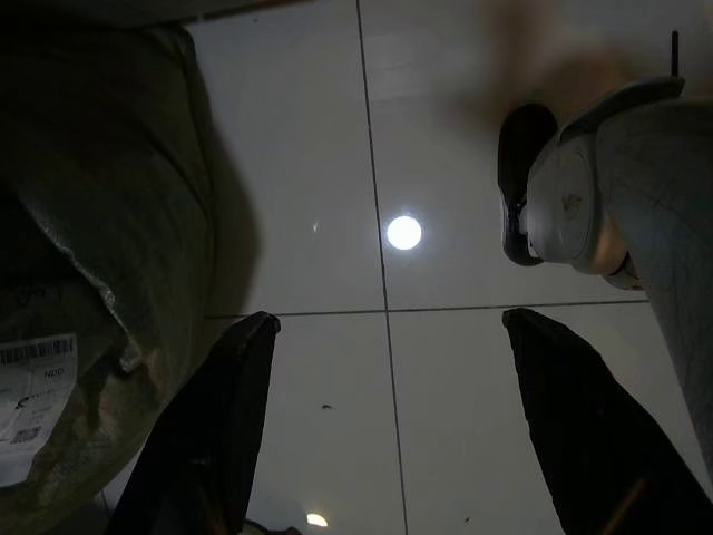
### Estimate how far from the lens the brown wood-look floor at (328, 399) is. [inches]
Brown wood-look floor not visible

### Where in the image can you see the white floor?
(334, 133)

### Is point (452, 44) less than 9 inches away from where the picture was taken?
No

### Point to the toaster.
Not in this picture

